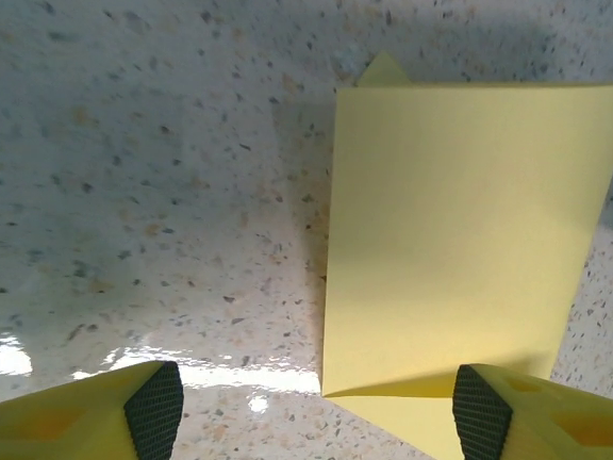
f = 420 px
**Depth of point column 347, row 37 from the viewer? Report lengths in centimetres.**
Roughly 11.9 centimetres.

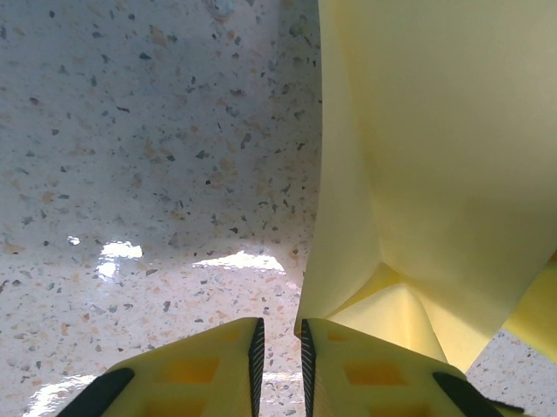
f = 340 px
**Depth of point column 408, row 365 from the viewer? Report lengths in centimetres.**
Roughly 6.4 centimetres.

